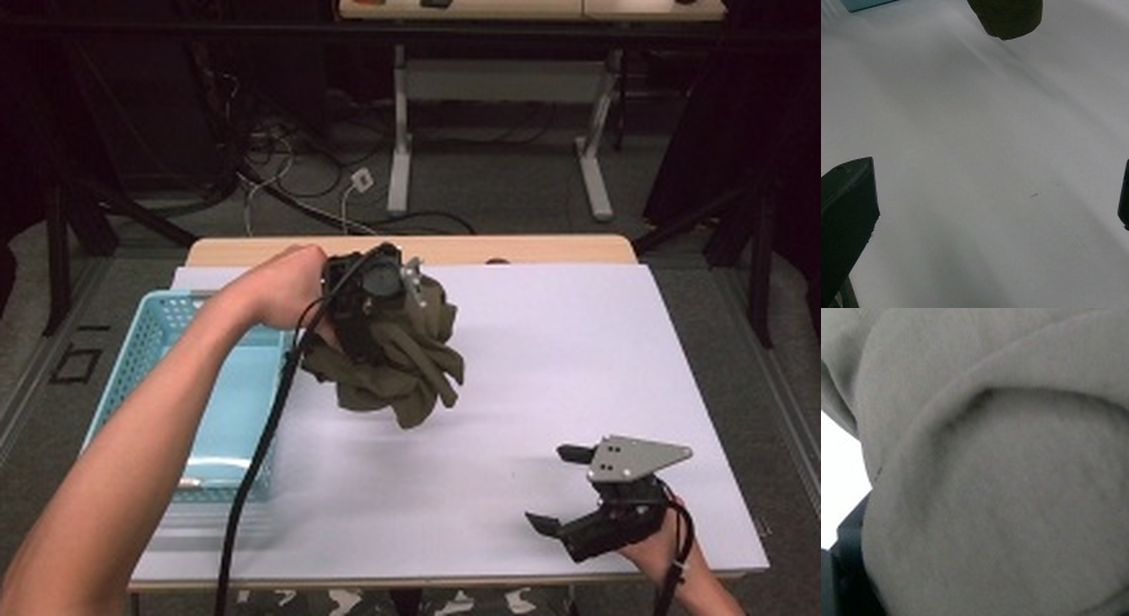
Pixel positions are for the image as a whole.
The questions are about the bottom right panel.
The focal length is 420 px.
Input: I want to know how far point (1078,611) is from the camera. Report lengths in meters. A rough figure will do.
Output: 0.06 meters.
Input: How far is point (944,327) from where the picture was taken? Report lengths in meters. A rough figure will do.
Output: 0.08 meters.
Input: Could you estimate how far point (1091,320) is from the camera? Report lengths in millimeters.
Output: 61 millimeters.
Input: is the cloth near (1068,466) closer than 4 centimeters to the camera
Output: No.
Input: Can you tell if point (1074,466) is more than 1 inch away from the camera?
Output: Yes.
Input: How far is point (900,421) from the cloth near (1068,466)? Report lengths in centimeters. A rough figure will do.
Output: 3 centimeters.
